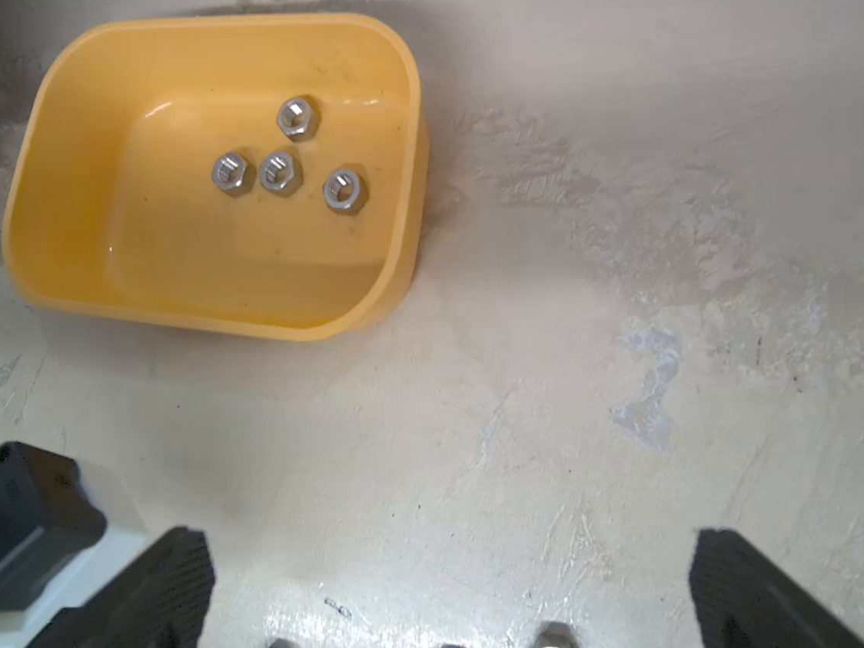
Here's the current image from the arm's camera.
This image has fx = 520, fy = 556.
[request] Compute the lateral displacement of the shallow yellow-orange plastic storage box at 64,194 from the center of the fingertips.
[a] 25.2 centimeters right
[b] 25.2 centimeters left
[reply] [b]
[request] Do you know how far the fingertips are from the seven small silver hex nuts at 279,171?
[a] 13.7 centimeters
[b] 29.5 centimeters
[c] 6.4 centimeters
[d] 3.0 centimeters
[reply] [b]
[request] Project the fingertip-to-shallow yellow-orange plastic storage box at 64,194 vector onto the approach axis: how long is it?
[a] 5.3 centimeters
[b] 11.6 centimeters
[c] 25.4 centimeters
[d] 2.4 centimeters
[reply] [c]
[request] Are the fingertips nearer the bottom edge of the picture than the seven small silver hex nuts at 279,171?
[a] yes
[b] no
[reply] [a]
